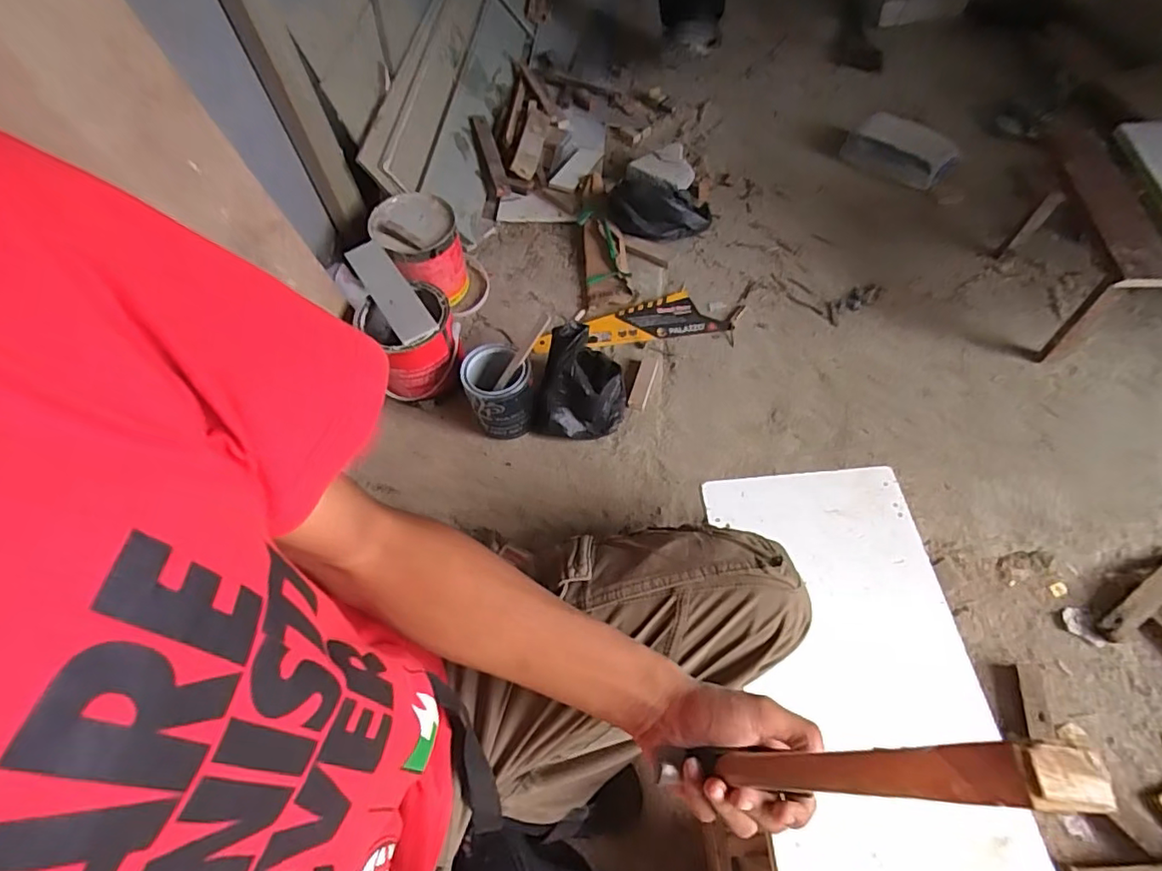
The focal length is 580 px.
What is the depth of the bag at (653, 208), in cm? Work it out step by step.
Edges: (606, 193), (707, 230)
Real size ≈ 21.9 cm
Size in the image = √((707 - 606)² + (230 - 193)²) = 108 px
Depth = focal length · real size / size in the image = 580 · 21.9 / 108 = 117.6 cm
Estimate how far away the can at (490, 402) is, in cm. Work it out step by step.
Edges: (496, 343), (496, 439)
Real size ≈ 15.7 cm
Size in the image = 439 - 343 = 96 px
Depth = focal length · real size / size in the image = 580 · 15.7 / 96 = 94.9 cm
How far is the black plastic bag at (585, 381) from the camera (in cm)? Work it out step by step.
Edges: (579, 322), (579, 441)
Real size ≈ 19.4 cm
Size in the image = 441 - 322 = 119 px
Depth = focal length · real size / size in the image = 580 · 19.4 / 119 = 94.6 cm
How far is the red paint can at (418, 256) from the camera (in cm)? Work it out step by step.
Edges: (380, 203), (464, 298)
Real size ≈ 24.0 cm
Size in the image = √((464 - 380)² + (298 - 203)²) = 127 px
Depth = focal length · real size / size in the image = 580 · 24.0 / 127 = 109.6 cm
